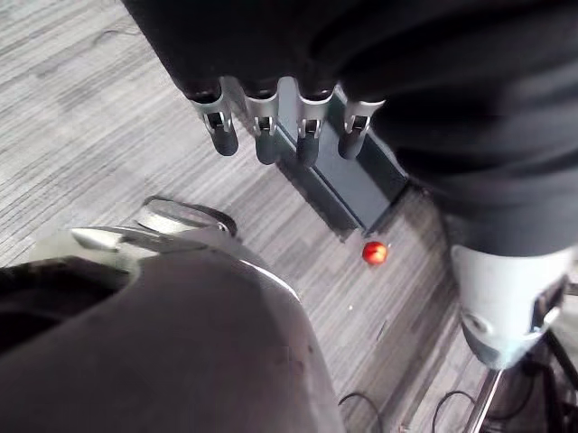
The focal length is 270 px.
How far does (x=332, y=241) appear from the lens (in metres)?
0.754

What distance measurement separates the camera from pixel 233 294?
5.89 inches

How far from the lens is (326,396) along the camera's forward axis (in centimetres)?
14.1

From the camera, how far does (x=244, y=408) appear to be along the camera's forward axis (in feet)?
0.309

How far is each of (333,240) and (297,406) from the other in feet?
2.154

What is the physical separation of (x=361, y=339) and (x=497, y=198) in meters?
0.770

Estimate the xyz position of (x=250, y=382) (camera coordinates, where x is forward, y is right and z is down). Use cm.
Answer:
(10.3, -1.8, 6.0)

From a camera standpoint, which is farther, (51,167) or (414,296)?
(414,296)

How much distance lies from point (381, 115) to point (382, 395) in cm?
88.5

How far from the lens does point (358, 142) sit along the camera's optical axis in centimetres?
15.3

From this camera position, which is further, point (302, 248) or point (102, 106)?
point (302, 248)

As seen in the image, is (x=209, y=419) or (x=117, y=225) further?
(x=117, y=225)

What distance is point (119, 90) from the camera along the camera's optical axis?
21.75 inches

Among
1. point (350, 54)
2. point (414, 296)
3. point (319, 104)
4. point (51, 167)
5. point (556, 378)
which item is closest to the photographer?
point (350, 54)

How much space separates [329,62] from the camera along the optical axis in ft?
0.218

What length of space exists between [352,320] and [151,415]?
731mm

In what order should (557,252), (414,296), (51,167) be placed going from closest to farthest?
(557,252), (51,167), (414,296)

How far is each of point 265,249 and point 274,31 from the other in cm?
61.9

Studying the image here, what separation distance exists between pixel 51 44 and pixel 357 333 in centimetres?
92.8

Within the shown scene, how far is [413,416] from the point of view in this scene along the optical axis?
2.628 ft

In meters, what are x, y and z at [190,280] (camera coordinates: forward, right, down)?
(0.148, -0.058, 0.031)

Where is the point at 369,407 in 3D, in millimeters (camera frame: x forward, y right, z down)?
(748, 197, 500)

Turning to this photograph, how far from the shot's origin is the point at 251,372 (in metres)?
0.107
